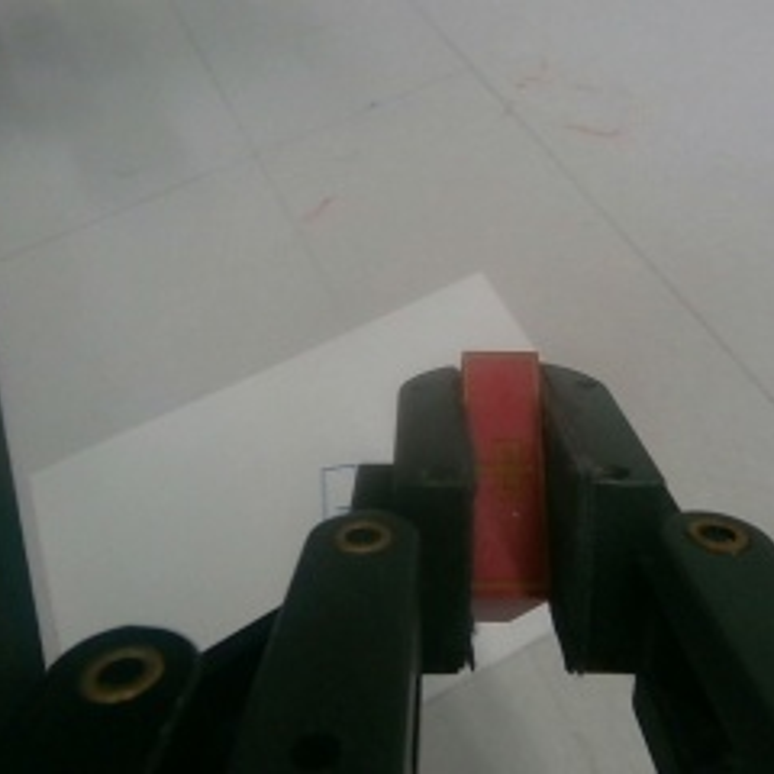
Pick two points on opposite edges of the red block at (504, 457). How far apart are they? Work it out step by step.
True size ≈ 3.9 cm
Edges: (500, 351), (511, 619)
Apparent size = √((511 − 500)² + (619 − 351)²) = 268 px
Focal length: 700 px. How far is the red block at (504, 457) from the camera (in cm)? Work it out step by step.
Distance = focal length × true size ÷ apparent size = 700 × 3.9 ÷ 268 = 10.2 cm
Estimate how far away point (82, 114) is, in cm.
28.6
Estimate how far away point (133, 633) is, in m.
0.062
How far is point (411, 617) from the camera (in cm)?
6.0
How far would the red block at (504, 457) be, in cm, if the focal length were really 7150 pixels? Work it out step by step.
Distance = focal length × true size ÷ apparent size = 7150 × 3.9 ÷ 268 = 104.0 cm
